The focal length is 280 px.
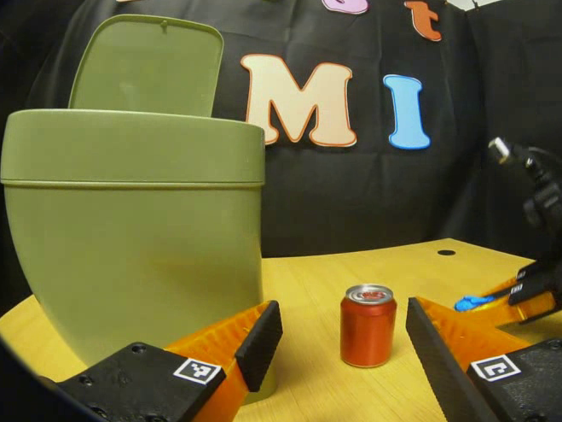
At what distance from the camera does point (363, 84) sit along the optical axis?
71.3cm

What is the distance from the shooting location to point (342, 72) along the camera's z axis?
69.6cm

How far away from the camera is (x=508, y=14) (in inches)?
22.37

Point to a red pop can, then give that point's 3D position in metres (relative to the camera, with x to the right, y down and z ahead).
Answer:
(368, 325), at (0.072, 0.120, 0.217)

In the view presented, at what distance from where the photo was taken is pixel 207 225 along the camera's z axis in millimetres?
160

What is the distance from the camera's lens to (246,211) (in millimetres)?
170

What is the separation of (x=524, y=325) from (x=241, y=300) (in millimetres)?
377

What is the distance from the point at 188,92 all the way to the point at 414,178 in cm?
72.7

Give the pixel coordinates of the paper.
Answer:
[476, 301]

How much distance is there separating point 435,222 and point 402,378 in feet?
2.44

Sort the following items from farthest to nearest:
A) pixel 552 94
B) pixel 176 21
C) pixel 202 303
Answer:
pixel 552 94
pixel 176 21
pixel 202 303

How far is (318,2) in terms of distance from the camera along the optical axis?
64.6 centimetres

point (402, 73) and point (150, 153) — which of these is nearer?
point (150, 153)

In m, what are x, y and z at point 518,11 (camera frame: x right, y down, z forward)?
(0.988, -1.001, 0.521)

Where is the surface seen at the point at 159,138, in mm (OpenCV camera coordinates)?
(-71, -43, 140)

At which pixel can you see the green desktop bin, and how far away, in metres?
(135, 228), 0.144 metres

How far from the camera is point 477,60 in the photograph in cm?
76.6

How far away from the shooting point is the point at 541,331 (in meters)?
0.20

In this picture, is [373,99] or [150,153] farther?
[373,99]

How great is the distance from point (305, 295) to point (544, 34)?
1.36 metres
